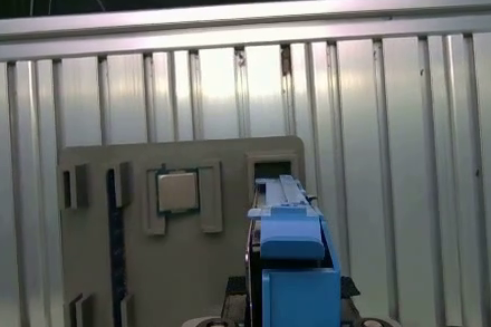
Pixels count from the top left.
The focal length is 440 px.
the small square silver chip at pixel [177, 192] measured width	3.3 cm
3D distance between the grey moulded plastic plate at pixel [95, 234] and the ribbed aluminium table at pixel [462, 190]	31.9 cm
